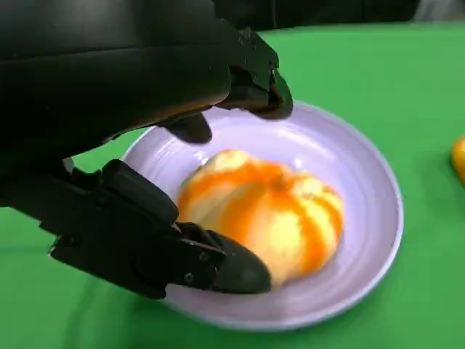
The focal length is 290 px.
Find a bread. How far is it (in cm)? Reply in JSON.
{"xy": [269, 211], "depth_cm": 16.3}
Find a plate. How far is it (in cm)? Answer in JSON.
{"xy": [363, 181], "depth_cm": 22.3}
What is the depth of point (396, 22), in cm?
79.2
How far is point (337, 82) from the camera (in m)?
0.338
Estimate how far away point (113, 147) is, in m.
0.266
